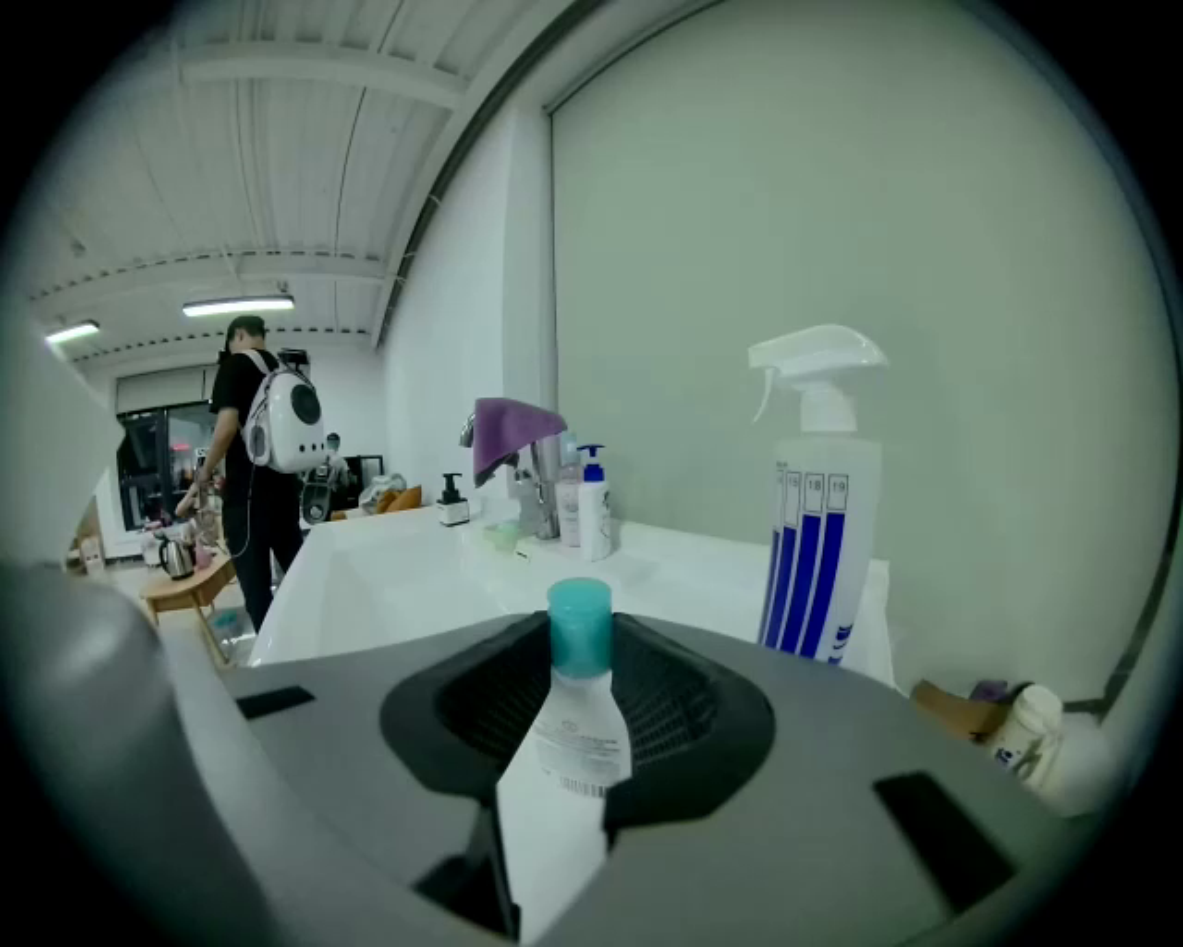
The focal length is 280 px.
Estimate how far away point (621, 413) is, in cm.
68.5
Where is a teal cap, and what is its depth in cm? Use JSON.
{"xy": [581, 603], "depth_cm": 10.0}
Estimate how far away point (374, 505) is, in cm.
210.9
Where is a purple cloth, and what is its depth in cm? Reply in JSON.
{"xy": [507, 426], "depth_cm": 45.8}
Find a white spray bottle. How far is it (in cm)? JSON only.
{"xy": [827, 472], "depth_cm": 11.3}
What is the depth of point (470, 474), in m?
0.95
